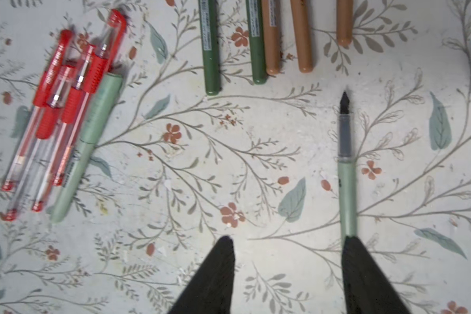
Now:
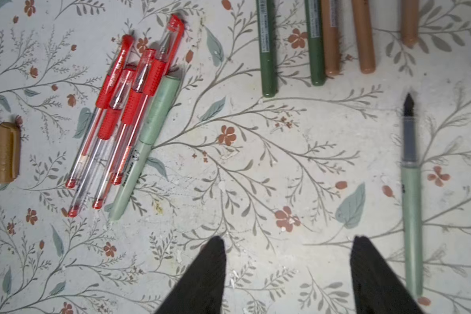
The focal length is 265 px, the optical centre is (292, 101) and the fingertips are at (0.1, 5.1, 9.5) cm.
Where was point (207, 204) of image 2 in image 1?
[153, 203]
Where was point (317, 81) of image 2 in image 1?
[258, 79]
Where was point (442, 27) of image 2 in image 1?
[374, 29]
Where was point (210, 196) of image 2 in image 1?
[155, 195]
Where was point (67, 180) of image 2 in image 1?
[4, 182]
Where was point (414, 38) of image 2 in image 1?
[349, 39]
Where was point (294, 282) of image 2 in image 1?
[240, 276]
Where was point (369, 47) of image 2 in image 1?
[308, 47]
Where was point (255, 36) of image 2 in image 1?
[198, 33]
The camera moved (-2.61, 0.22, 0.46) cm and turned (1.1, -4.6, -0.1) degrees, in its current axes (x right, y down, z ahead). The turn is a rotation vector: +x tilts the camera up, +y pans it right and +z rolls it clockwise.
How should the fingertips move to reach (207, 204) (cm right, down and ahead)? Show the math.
In image 1: (153, 203)
Lens distortion: small
With the camera's turn undone = (153, 203) rotated by (-1.1, 4.6, 0.1) degrees = (178, 205)
Parallax in x = 178 − 207 = -29 px
Pixels from centre = 178 − 292 = -114 px
Depth = (focal length × move right − pixels from centre × move ahead) ÷ parallax = (265 × (-2.61) − (-114) × 0.46) ÷ (-29) = (-691.65 − (-52.44)) ÷ (-29) = -639.21 ÷ (-29) = 22.0 cm
Right of the camera ≈ -7.1 cm
Down from the camera ≈ 8.0 cm
Offset = (right, down, depth) − fingertips = (-7.1, 8.0, 22.0) − (0.1, 5.1, 9.5) = (-7.2, 2.9, 12.5) cm
Between the fingers? no
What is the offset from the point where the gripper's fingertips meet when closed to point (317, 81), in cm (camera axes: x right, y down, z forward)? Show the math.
In image 1: (258, 79)
Lens distortion: small
With the camera's turn undone = (258, 79) rotated by (-1.1, 4.6, 0.1) degrees = (280, 84)
Parallax in x = 280 − 317 = -37 px
Pixels from centre = 280 − 292 = -12 px
Depth = (focal length × move right − pixels from centre × move ahead) ÷ parallax = (265 × (-2.61) − (-12) × 0.46) ÷ (-37) = (-691.65 − (-5.52)) ÷ (-37) = -686.13 ÷ (-37) = 18.5 cm
Right of the camera = (x − centre x) × depth ÷ focal length = (317 − 292) × 18.5 ÷ 265 = 1.7 cm
Down from the camera = (y − centre y) × depth ÷ focal length = (81 − 101) × 18.5 ÷ 265 = -1.4 cm
Offset = (right, down, depth) − fingertips = (1.7, -1.4, 18.5) − (0.1, 5.1, 9.5) = (1.6, -6.5, 9.0) cm
Between the fingers? no
